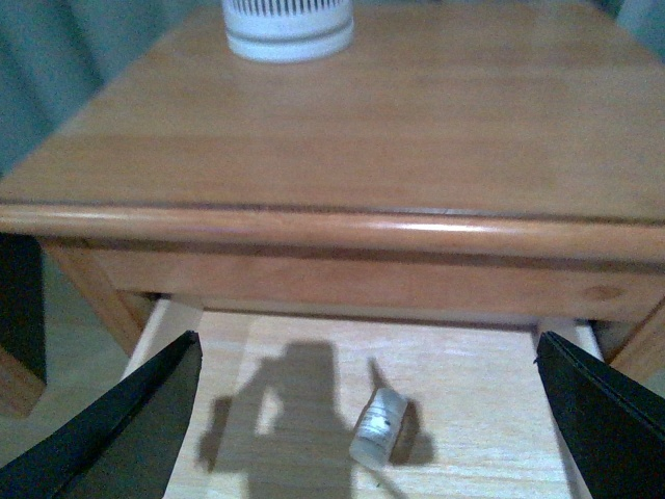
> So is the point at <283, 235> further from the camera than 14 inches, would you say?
no
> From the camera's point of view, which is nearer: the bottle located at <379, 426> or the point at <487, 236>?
the point at <487, 236>
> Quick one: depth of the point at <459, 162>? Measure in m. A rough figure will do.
0.25 metres
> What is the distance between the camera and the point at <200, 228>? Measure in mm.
232 millimetres
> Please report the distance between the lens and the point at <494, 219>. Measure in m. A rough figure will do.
0.22 metres
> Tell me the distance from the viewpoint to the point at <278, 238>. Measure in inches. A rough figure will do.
9 inches
